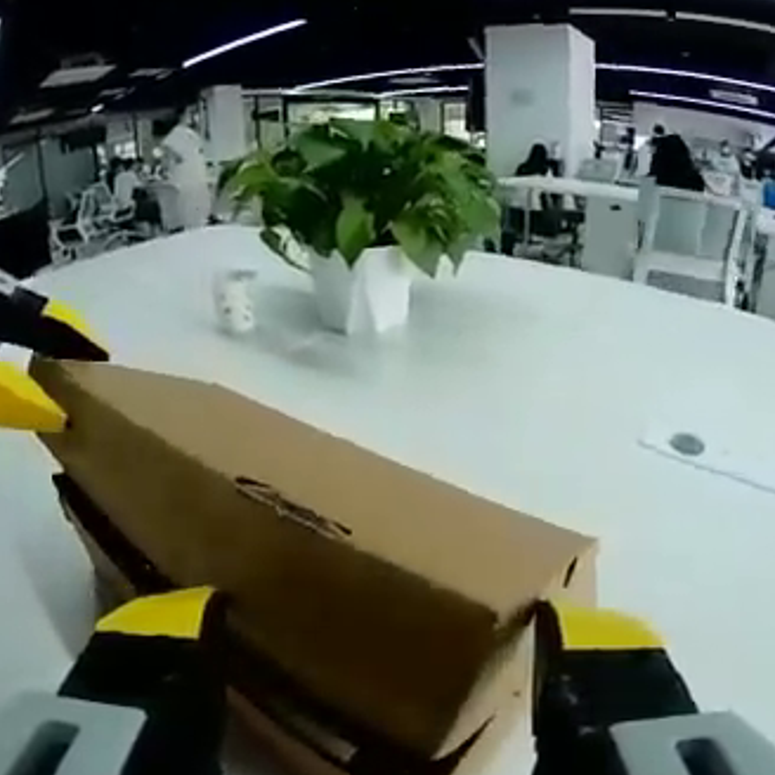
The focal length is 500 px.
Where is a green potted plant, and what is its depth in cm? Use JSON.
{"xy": [379, 199], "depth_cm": 59.9}
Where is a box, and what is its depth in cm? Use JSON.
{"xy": [383, 584], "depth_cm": 9.9}
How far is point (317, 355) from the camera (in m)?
0.64
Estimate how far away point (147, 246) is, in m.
1.46
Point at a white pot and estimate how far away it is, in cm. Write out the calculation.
Location: (362, 301)
Opposite edges: (316, 297), (409, 286)
Span in the image = sqrt((409 - 316)^2 + (297 - 286)^2) = 94 px
Physical span ≈ 13.4 cm
Distance from the camera = focal length * physical span / span in the image = 500 * 13.4 / 94 = 71.3 cm
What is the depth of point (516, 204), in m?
4.07
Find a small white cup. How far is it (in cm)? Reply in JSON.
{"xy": [230, 287], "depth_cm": 69.9}
